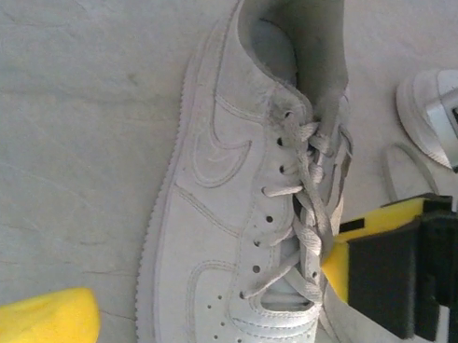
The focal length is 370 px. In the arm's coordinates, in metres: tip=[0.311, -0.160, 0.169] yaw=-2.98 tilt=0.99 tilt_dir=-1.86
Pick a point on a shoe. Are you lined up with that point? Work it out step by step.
Shoe: at (240, 239)
Going straight down, the gripper lands at: (149, 315)
Offset right in the image ≈ 0.029 m
Offset up in the image ≈ 0.036 m
Image right, in the arm's axes = (cos(yaw), sin(yaw)) = (cos(-2.98), sin(-2.98)) = (-0.987, -0.161)
Image up, in the arm's axes = (-sin(yaw), cos(yaw)) = (0.161, -0.987)
Move = offset right × image right + offset up × image up = 0.029 × (-0.987, -0.161) + 0.036 × (0.161, -0.987) = (-0.023, -0.040) m
Target = tip + move = (0.311, -0.160) + (-0.023, -0.040) = (0.288, -0.200) m
Distance to move = √((-0.023)² + (-0.040)²) = 0.046 m
Lined up (within 0.02 m)? 0.046 ≥ 0.02, so no
